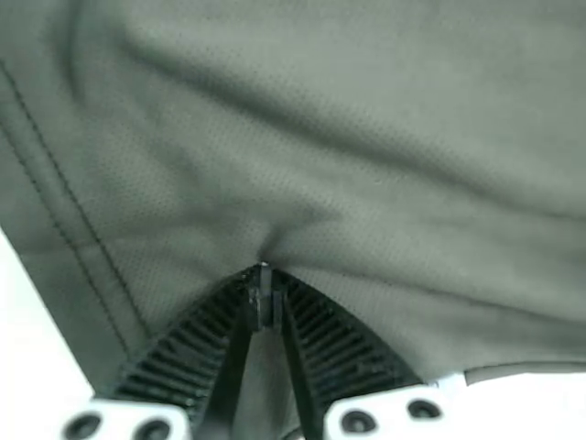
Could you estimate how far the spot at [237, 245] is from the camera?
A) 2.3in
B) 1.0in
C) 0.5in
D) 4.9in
D
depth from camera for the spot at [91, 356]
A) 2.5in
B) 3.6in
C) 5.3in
C
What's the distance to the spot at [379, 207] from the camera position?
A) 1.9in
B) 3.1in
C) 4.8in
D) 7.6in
C
